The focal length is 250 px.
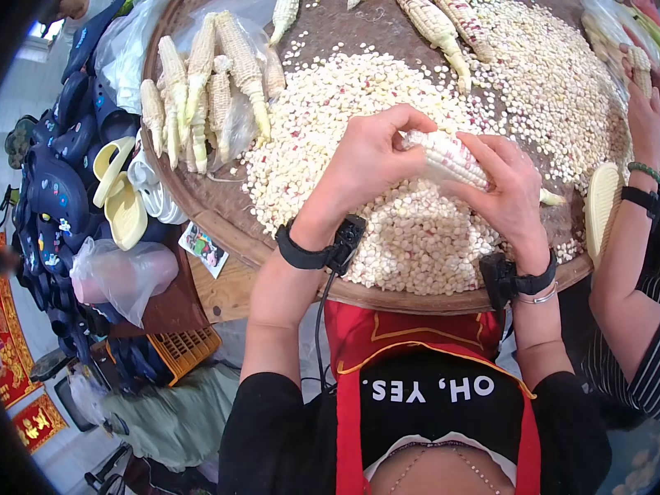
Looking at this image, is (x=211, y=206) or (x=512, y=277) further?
(x=211, y=206)

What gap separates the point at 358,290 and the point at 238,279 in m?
0.230

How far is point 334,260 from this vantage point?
281 millimetres

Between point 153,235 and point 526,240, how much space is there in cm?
63.0

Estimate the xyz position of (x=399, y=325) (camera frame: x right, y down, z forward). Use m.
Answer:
(0.112, 0.130, 0.393)

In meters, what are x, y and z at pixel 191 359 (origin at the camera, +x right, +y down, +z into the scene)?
(-0.652, 0.517, 0.962)

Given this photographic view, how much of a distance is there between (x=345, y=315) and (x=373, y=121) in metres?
0.349

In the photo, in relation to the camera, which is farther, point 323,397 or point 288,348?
point 288,348

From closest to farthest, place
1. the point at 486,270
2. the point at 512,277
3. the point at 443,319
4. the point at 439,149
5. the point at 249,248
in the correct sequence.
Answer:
the point at 439,149 → the point at 512,277 → the point at 486,270 → the point at 249,248 → the point at 443,319

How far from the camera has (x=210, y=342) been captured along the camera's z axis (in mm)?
1107

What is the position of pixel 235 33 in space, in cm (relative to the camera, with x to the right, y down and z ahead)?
(-15.4, -31.9, 25.8)

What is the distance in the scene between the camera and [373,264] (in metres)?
0.332

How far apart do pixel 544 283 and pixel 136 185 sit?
643 mm

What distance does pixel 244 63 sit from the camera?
28.2 cm

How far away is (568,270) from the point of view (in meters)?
0.253

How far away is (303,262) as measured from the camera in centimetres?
24.7

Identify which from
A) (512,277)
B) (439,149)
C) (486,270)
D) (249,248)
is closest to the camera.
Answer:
(439,149)

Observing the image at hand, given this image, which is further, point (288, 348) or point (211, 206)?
point (211, 206)

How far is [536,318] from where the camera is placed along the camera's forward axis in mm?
224

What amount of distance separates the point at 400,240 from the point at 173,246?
1.481 feet

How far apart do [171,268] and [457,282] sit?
51.3 cm

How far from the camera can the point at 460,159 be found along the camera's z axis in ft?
0.677

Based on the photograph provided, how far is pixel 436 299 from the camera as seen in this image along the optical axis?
12.28 inches
